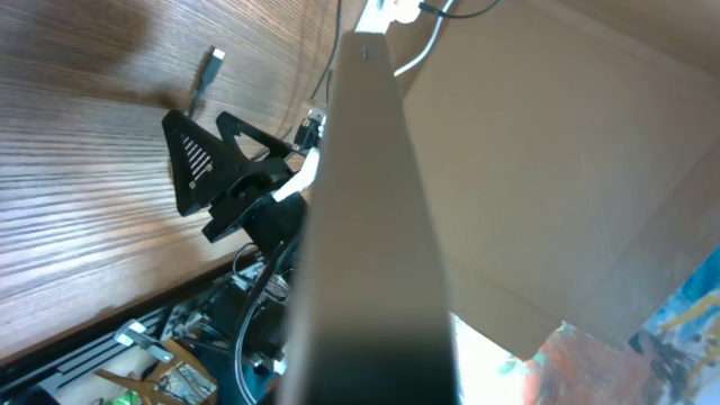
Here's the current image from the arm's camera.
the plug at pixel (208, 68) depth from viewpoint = 316 mm
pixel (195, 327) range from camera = 522 mm
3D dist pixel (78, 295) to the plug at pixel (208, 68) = 245 mm
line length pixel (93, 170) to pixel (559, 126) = 887 mm
